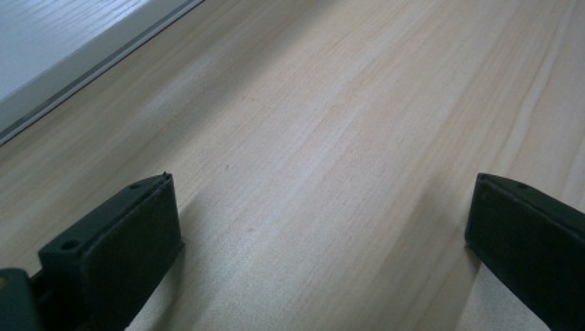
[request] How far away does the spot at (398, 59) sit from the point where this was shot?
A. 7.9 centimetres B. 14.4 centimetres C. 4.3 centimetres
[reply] B.
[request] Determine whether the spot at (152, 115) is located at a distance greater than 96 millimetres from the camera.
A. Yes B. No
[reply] A.
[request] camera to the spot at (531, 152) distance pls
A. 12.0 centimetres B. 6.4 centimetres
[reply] A.
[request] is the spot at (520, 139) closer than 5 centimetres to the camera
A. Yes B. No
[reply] B.
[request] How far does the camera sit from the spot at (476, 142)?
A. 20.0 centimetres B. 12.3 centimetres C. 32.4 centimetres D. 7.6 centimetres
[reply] B.
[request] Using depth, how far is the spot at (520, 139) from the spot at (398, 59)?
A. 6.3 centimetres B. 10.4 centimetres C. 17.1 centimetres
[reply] A.
